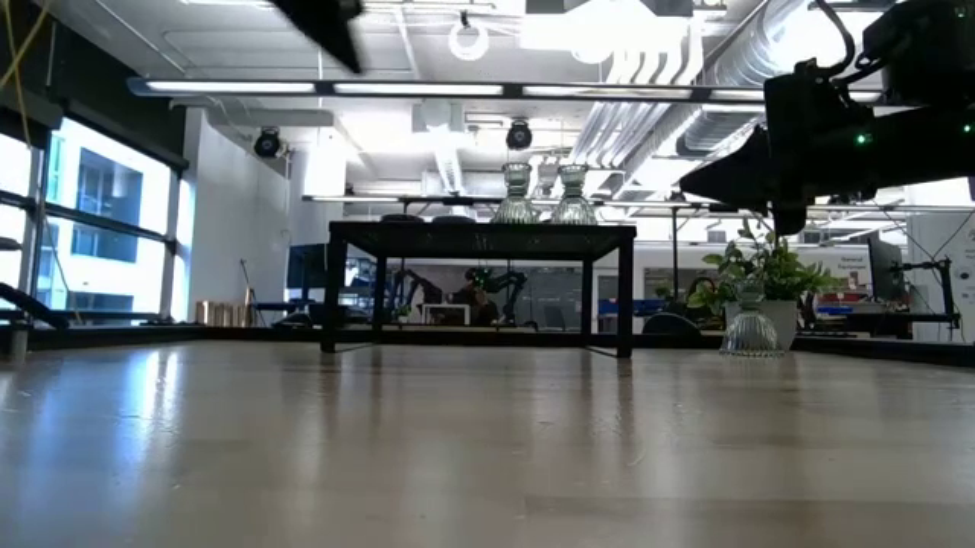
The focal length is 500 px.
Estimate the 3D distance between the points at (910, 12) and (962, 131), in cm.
9.8
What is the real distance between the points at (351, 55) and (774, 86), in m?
0.303
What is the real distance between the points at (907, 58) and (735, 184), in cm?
14.3
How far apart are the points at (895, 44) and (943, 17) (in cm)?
2.9
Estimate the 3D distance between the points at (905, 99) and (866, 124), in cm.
3.8
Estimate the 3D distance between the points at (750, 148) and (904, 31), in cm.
12.7
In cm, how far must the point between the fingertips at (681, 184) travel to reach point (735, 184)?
5.2
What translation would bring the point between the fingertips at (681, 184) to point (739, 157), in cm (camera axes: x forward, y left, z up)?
-3.8, -3.5, 1.7
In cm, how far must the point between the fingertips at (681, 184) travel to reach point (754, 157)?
6.5
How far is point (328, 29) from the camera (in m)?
0.345
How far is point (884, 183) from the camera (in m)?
0.384
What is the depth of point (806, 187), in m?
0.398
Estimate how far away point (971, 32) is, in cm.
35.6
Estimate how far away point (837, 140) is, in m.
0.385
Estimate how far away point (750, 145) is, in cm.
42.4
